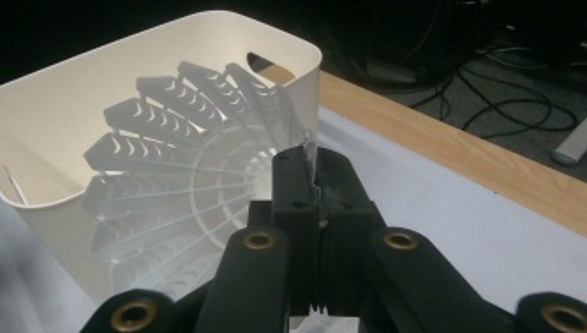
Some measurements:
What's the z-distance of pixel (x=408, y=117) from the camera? Approximately 0.53 m.
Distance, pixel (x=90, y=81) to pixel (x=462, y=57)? ~1.76 m
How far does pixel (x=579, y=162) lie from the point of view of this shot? 1.32 m from the camera.
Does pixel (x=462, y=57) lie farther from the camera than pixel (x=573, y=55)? yes
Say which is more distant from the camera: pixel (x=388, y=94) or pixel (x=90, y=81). The farther one is pixel (x=388, y=94).
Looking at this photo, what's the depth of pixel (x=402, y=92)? It's about 1.68 m away.
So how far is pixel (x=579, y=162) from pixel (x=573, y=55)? I'd say 0.44 m.
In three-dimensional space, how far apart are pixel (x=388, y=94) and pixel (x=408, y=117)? It comes to 1.19 m.
